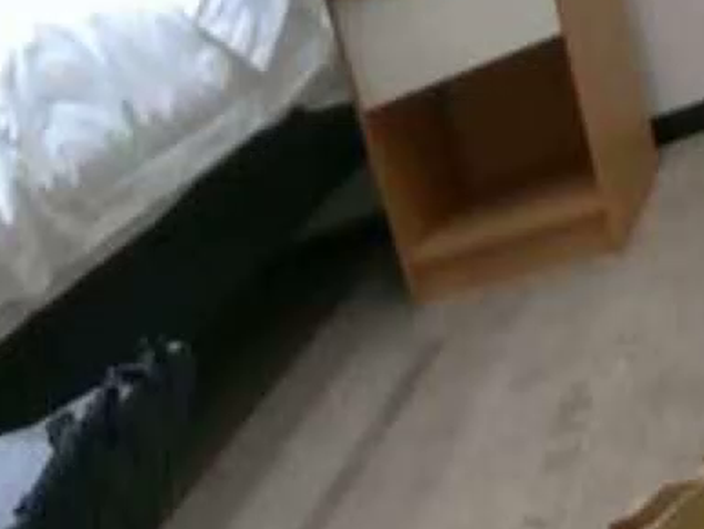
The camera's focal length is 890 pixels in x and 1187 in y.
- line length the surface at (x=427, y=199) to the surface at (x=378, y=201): 40 cm
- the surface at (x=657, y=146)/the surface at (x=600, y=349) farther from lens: The surface at (x=657, y=146)
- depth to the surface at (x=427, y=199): 168 cm
